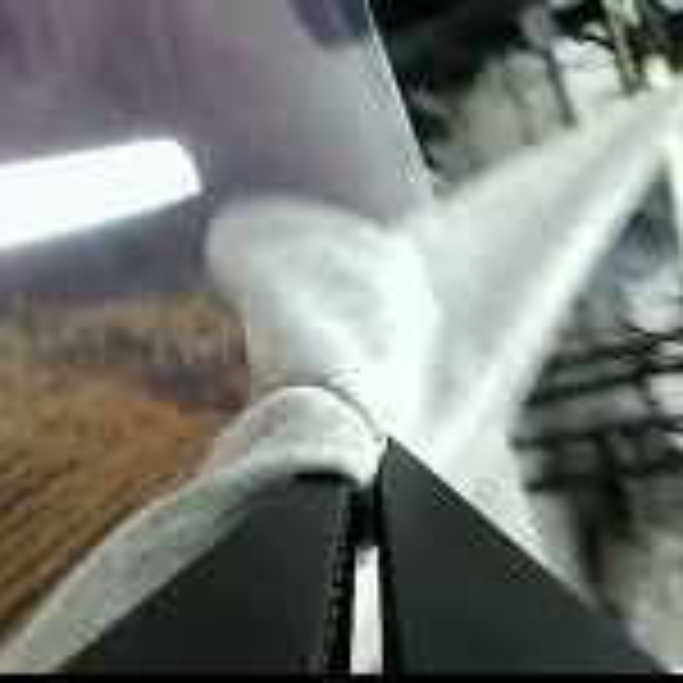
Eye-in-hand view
How far does pixel (70, 2) lie from the point of view of this shot?
Answer:
about 773 millimetres
Measure pixel (270, 157) to pixel (152, 52), straight line.
Answer:
about 157 millimetres
Tell me how far into the scene pixel (88, 198) sits, measured from the camera.
Answer:
about 733 millimetres
